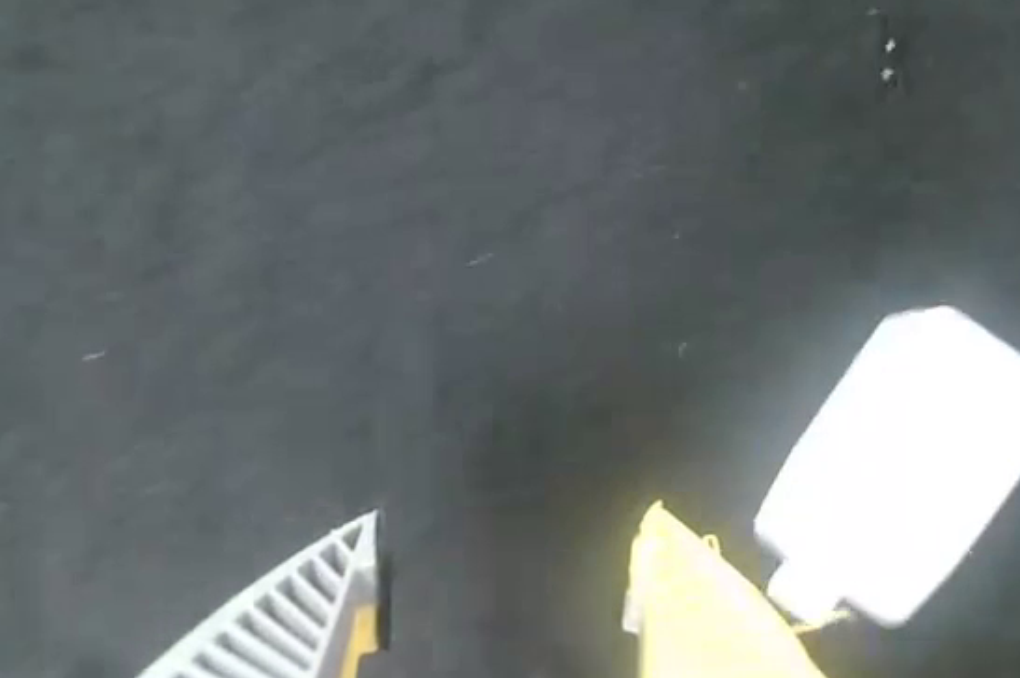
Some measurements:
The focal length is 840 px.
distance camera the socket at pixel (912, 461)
approximately 6.0 in
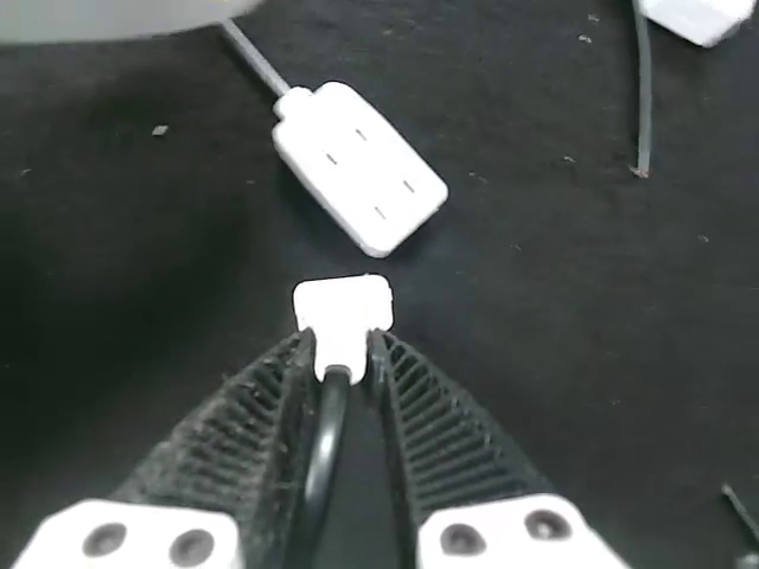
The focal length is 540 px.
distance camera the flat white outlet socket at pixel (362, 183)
approximately 6.3 in
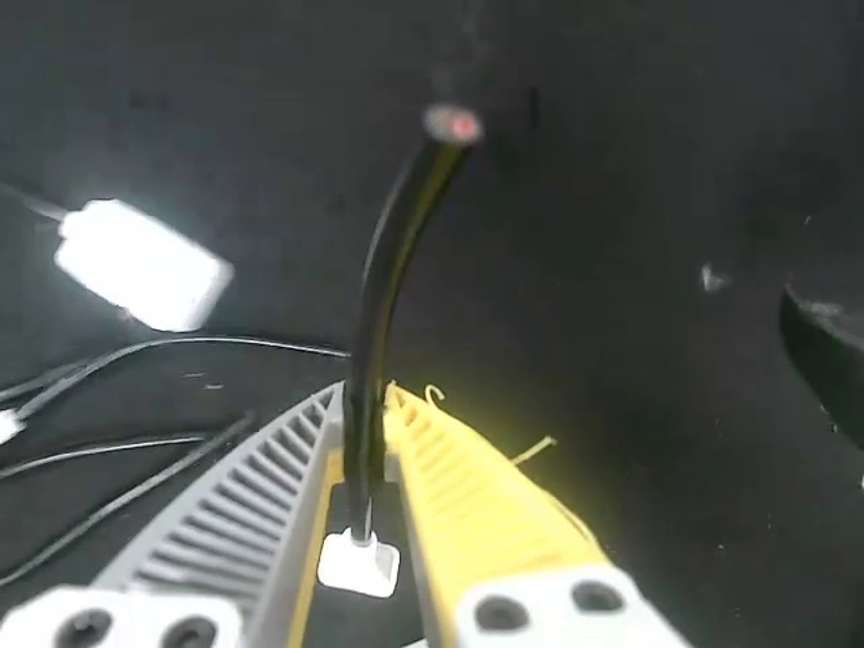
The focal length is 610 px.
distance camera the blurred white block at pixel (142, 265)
approximately 9.1 in
